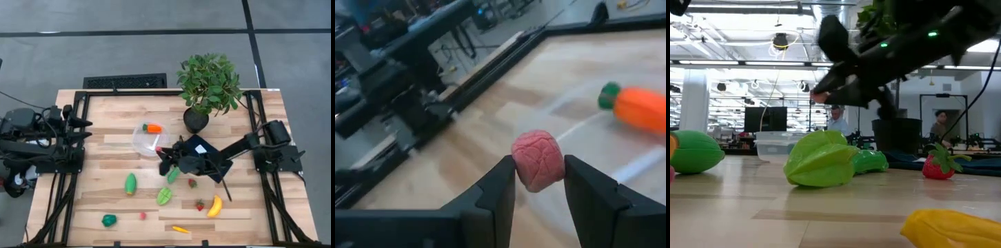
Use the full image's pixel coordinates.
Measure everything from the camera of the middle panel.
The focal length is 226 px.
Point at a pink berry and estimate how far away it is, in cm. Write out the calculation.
Position in the image: (537, 159)
Edges: (528, 132), (548, 186)
Apparent size = √((548 - 528)² + (186 - 132)²) = 58 px
True size ≈ 2.6 cm
Distance = focal length × true size / apparent size = 226 × 2.6 / 58 = 10.1 cm
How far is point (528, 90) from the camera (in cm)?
41.9
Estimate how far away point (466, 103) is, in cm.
49.0
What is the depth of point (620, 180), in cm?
20.9
